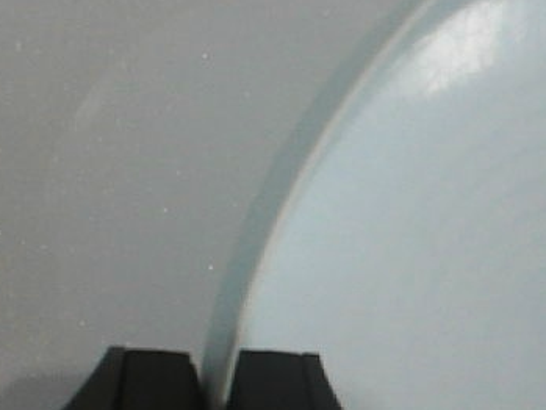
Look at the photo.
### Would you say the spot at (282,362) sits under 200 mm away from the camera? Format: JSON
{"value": true}

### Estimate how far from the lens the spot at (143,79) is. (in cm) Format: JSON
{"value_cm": 17.5}

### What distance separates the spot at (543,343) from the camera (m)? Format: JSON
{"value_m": 0.167}

